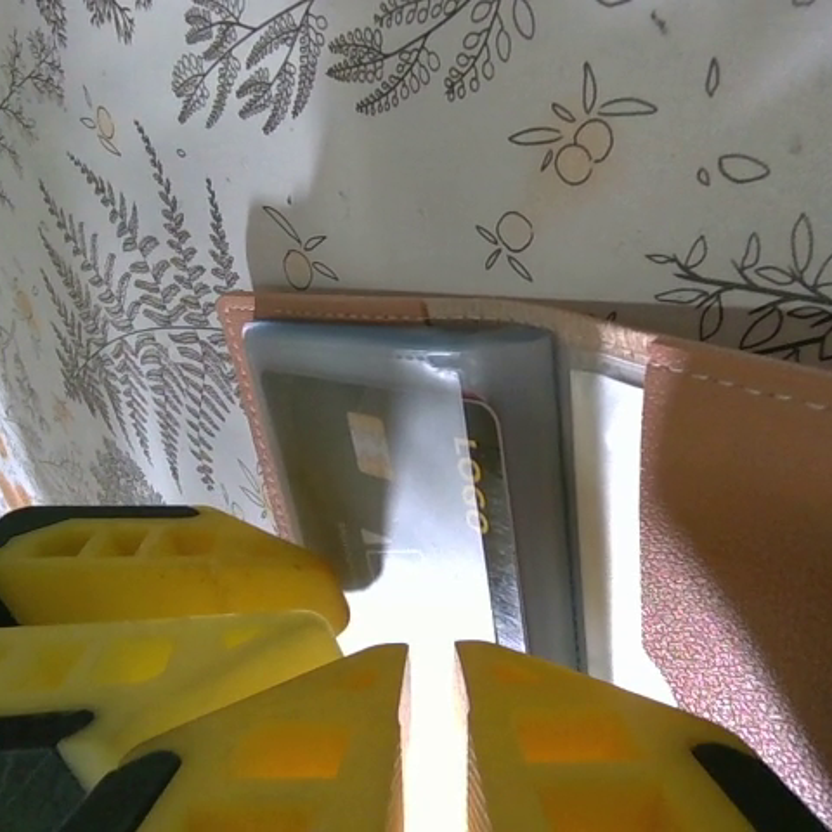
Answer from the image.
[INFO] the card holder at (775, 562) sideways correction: 1.5 inches to the right
